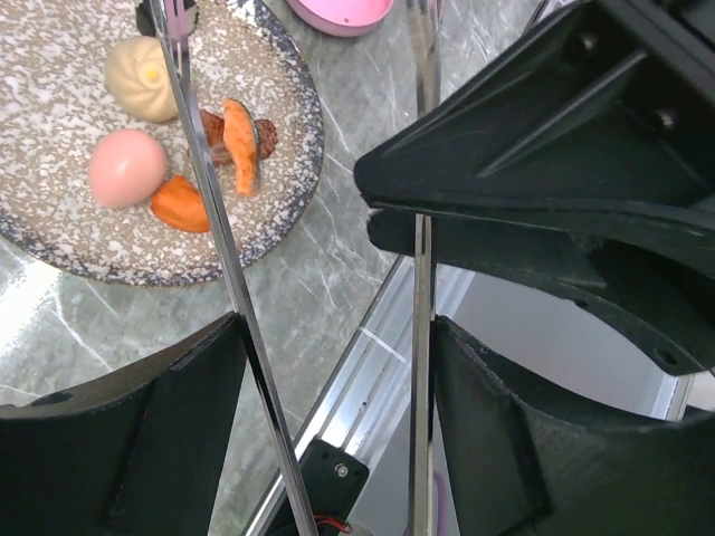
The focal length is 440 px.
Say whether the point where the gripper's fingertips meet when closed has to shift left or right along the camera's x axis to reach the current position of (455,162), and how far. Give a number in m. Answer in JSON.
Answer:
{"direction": "right", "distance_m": 0.033}

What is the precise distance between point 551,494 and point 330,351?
366mm

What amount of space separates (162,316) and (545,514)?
34.1cm

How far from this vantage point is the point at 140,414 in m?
0.08

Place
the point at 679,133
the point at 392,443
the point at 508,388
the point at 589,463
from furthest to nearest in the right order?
the point at 392,443 → the point at 679,133 → the point at 508,388 → the point at 589,463

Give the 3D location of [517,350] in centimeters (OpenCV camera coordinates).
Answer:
(19.5, 9.6, 52.7)

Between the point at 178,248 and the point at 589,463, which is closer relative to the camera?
the point at 589,463

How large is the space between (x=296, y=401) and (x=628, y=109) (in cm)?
35.5

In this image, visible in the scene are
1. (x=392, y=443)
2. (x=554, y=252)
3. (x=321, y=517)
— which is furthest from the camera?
(x=392, y=443)

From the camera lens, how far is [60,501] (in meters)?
0.06

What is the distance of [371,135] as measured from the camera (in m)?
0.44

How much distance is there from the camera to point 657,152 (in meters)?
0.11

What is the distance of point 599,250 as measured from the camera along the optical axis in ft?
0.47

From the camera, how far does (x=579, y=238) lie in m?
0.15

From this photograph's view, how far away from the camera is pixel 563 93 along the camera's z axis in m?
0.12

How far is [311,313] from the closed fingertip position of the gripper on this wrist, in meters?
0.27

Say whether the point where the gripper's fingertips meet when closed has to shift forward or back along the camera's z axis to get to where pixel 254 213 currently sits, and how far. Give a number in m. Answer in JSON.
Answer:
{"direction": "forward", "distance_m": 0.228}

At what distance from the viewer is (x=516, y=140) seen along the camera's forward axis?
0.12 metres

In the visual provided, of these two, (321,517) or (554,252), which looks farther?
(321,517)

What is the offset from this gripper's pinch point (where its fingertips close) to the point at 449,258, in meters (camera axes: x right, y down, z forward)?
(0.038, -0.022, 0.001)

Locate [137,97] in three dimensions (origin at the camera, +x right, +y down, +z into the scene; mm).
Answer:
(-157, -124, 311)

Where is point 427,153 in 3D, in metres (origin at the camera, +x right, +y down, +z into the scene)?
(0.020, -0.033, 0.122)

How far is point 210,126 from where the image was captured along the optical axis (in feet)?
1.13

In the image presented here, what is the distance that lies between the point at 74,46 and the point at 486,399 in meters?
0.38

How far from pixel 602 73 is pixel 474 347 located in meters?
0.08

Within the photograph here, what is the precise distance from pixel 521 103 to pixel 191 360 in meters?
0.11

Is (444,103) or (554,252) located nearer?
(444,103)
